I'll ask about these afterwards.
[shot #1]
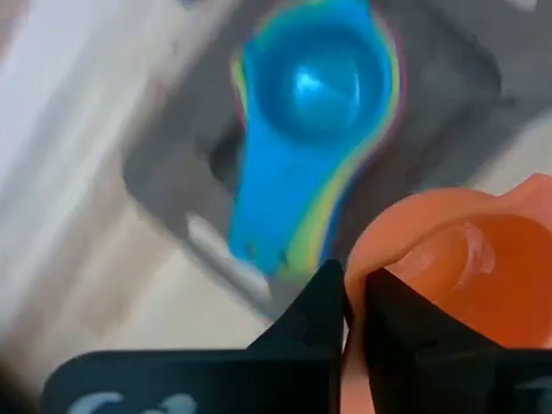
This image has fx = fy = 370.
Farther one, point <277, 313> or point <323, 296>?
point <277, 313>
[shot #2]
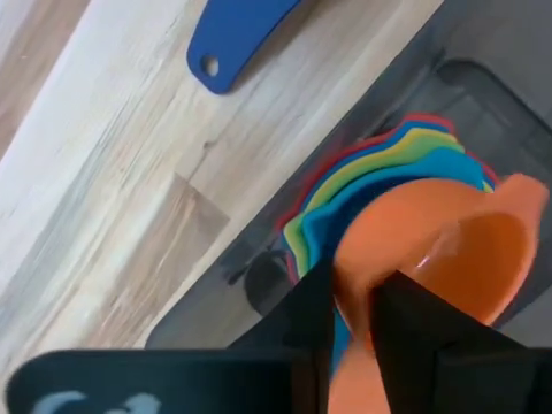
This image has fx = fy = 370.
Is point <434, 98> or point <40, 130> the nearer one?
point <434, 98>
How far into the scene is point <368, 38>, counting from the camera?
180 millimetres
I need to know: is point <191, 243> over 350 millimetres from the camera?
no
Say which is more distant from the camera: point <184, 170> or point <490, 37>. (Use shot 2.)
point <184, 170>
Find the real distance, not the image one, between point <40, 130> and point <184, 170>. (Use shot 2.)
92 millimetres
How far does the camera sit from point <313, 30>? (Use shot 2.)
186 millimetres
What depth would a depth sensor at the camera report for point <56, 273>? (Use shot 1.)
305 millimetres
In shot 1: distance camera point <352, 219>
252 millimetres
